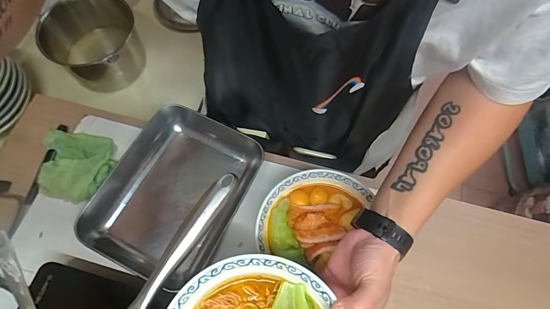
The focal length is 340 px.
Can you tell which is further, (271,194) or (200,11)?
(271,194)

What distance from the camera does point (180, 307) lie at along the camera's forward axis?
328 mm

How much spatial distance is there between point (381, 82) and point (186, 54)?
1.713 ft

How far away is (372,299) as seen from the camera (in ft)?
1.018

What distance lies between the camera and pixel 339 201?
502 mm

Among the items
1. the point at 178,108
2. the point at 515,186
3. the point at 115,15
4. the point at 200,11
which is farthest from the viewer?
the point at 515,186

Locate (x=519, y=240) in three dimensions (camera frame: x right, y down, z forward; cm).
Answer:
(75.9, 26.8, 104.8)

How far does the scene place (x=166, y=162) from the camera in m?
0.578

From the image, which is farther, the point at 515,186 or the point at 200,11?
the point at 515,186

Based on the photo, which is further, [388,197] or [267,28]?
[388,197]

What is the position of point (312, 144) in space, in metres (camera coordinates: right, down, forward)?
(0.057, -0.015, 0.517)

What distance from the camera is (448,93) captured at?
1.271 ft

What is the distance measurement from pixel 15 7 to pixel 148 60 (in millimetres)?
443

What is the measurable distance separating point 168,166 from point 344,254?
0.335 m

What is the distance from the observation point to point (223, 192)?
1.228 feet

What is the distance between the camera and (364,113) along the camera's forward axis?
0.431 m

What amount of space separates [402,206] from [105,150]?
461 mm

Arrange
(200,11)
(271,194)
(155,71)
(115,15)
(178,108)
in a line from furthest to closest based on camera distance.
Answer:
(155,71) → (115,15) → (178,108) → (271,194) → (200,11)

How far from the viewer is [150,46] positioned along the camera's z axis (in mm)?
756

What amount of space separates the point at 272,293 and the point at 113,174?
31.9cm

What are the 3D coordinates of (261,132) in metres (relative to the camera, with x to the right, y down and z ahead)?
(-0.024, -0.039, 0.585)

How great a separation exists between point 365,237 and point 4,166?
1.920 feet

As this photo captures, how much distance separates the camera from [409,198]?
1.216ft
